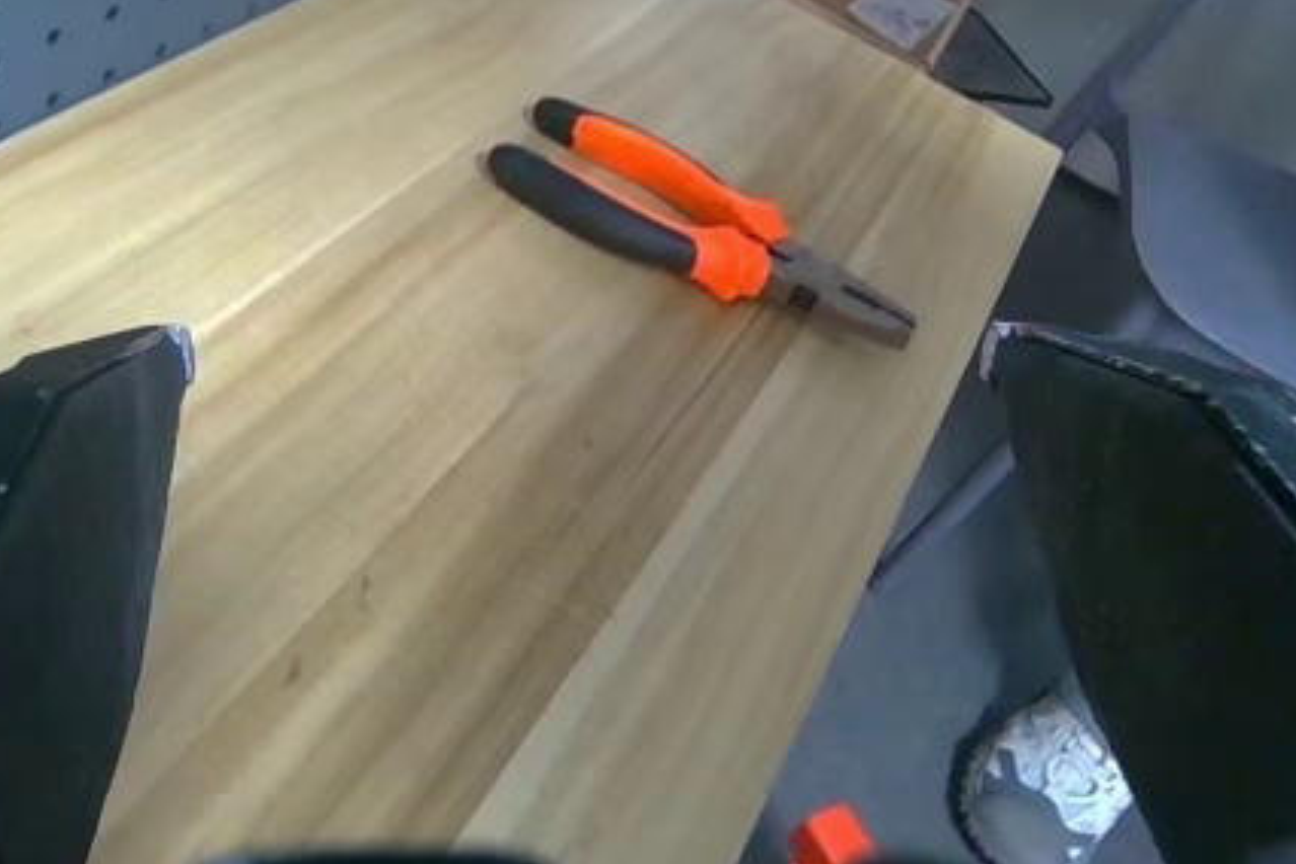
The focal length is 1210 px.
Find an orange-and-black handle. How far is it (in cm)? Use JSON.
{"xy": [722, 260], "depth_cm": 41.1}
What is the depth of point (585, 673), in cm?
30.0
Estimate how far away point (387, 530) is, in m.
0.314
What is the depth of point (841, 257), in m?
0.456
